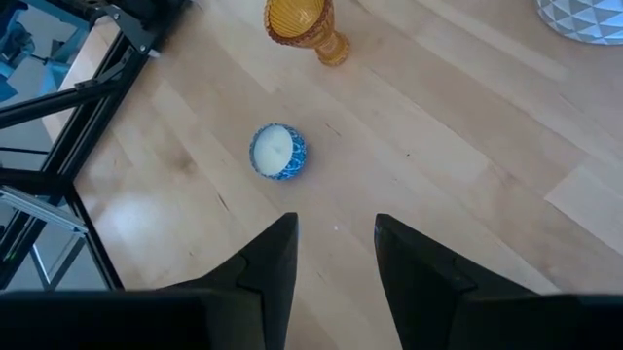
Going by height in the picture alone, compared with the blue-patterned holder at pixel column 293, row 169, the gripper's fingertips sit lower.
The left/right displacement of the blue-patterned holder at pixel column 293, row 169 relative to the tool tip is 29 mm to the left.
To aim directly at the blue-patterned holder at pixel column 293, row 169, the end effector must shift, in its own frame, down.
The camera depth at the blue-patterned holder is 341 mm.
